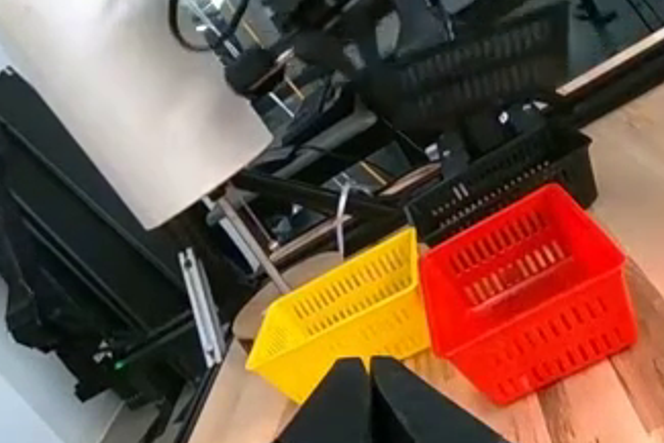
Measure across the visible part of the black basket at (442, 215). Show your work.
Real size ≈ 15.3 cm
Edges: (407, 206), (589, 160)
Size in pixels = √((589 - 407)² + (206 - 160)²) = 188 px
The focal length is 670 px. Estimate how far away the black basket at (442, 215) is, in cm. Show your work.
Depth = focal length · real size / size in pixels = 670 · 15.3 / 188 = 54.5 cm
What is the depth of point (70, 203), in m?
3.027
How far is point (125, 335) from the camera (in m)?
0.961
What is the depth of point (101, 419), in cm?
339.9
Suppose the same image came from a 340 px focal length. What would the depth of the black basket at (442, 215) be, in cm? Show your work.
Depth = focal length · real size / size in pixels = 340 · 15.3 / 188 = 27.7 cm
